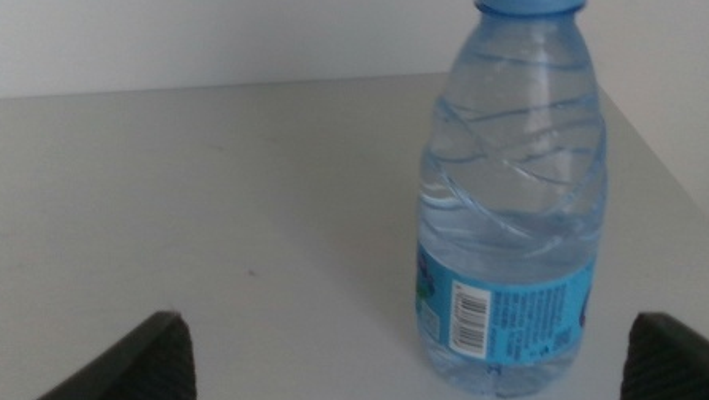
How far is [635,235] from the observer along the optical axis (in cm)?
36.5

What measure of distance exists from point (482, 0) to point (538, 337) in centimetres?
11.6

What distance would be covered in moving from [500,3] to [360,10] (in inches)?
11.94

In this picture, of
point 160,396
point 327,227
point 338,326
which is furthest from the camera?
point 327,227

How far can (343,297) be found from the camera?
33.0 centimetres

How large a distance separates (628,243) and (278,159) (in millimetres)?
204

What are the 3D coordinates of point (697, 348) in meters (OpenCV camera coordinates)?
(0.048, 0.021, 0.100)

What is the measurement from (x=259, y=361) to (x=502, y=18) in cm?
17.0

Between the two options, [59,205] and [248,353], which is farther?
[59,205]

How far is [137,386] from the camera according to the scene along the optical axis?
0.316 feet

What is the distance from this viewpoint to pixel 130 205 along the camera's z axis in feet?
1.30

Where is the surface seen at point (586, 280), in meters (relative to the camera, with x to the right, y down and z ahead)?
(0.080, 0.028, 0.249)

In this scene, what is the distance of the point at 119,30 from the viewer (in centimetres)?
49.5

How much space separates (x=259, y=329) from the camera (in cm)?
31.5

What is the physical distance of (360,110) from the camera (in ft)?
1.61

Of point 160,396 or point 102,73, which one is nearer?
point 160,396

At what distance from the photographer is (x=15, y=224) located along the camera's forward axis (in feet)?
1.26
